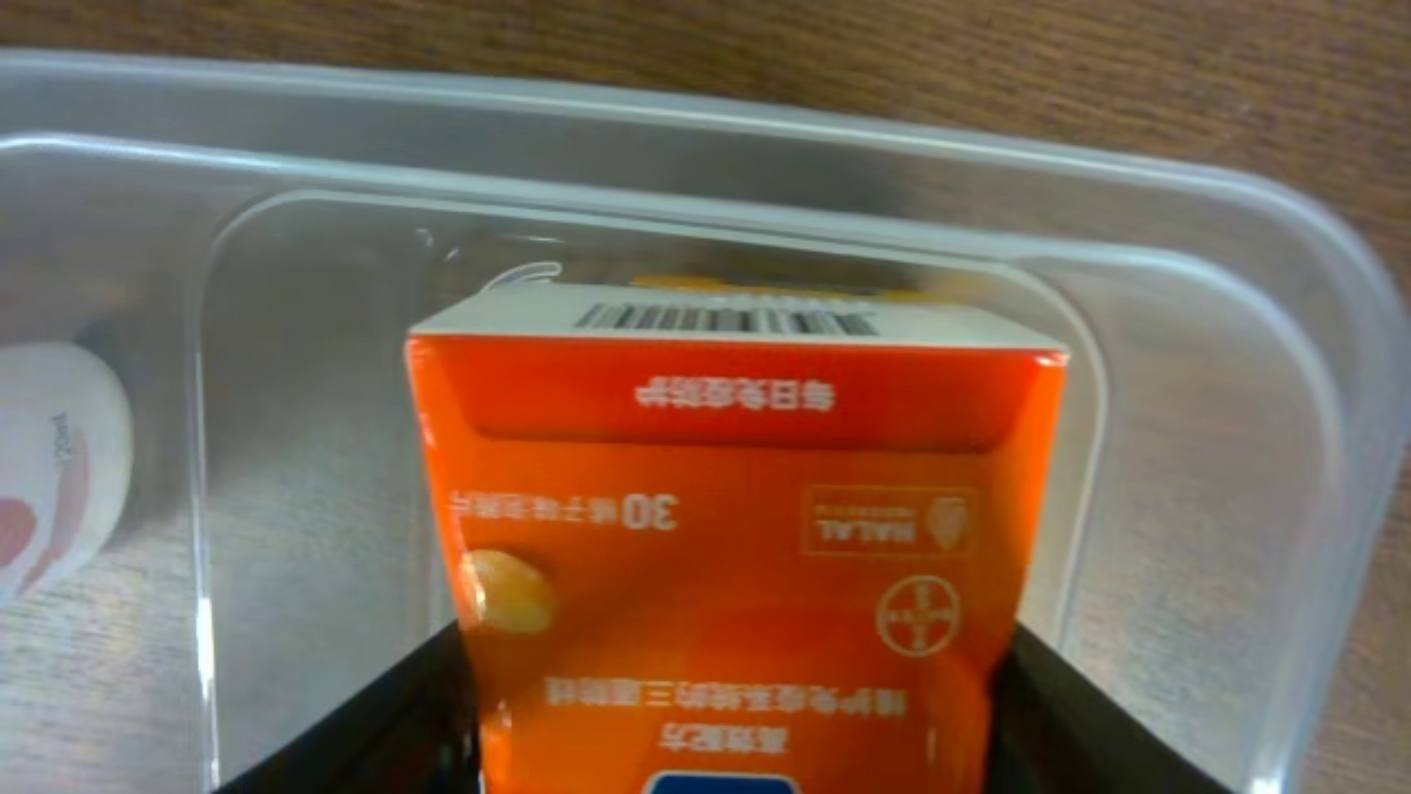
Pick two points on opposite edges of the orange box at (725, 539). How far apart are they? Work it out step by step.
Physical span ≈ 6.2 cm
Edge pixels: (444, 539), (1032, 539)
Span in pixels = 1032 − 444 = 588 px
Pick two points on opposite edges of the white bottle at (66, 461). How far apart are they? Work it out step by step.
Physical span ≈ 5.5 cm
Edge pixels: (66, 345), (66, 574)
Span in pixels = 574 − 345 = 229 px
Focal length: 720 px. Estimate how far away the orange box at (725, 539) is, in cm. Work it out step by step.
Depth = focal length × physical span / span in pixels = 720 × 6.2 / 588 = 7.6 cm
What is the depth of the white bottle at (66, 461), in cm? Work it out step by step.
Depth = focal length × physical span / span in pixels = 720 × 5.5 / 229 = 17.3 cm
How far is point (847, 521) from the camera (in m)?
0.073
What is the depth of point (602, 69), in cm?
14.6
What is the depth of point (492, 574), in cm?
7.6
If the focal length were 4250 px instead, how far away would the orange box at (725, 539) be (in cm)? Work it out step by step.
Depth = focal length × physical span / span in pixels = 4250 × 6.2 / 588 = 44.8 cm
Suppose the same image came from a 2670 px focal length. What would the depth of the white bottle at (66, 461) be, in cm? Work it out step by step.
Depth = focal length × physical span / span in pixels = 2670 × 5.5 / 229 = 64.1 cm
